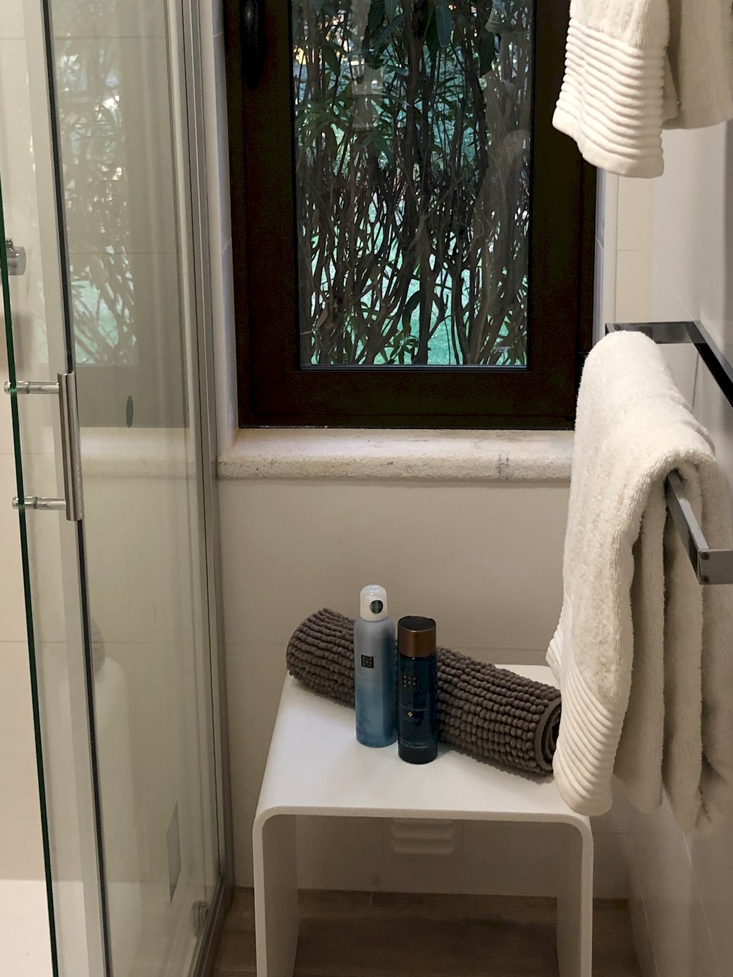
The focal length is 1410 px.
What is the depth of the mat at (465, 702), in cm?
181.0
